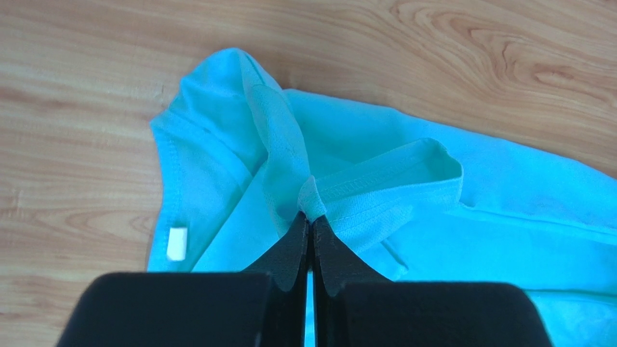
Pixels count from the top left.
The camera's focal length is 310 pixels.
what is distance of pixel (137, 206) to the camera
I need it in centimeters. 23.9 centimeters.
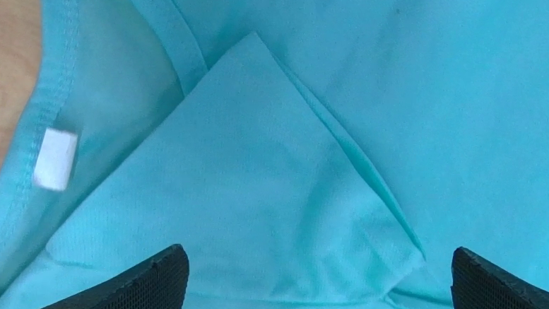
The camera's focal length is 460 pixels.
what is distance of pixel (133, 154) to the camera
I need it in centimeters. 22.7 centimeters.
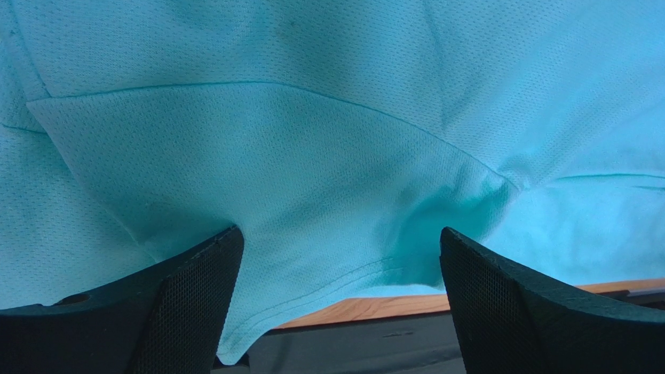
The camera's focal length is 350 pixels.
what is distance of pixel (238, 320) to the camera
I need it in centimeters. 17.5 centimeters.
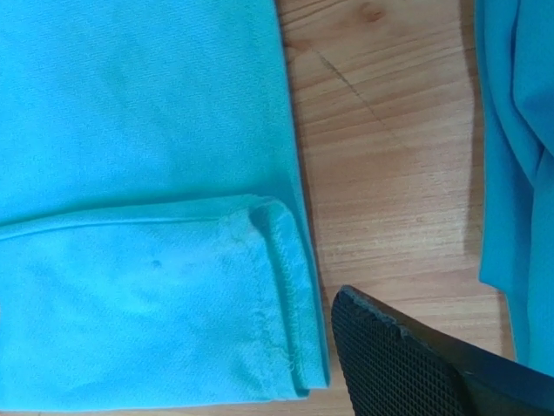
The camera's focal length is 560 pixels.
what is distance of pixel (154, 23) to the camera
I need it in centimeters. 23.7 centimeters.
